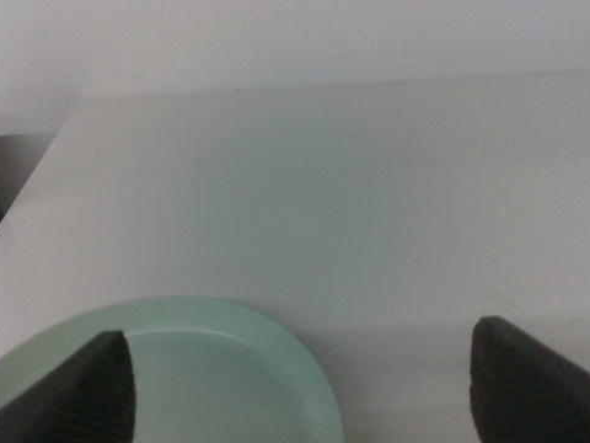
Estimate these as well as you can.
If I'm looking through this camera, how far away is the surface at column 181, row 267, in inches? roughly 14.7in
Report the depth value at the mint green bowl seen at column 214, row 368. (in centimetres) roughly 29.3cm
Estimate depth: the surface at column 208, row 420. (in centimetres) roughly 26.6cm
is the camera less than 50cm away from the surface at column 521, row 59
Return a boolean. false
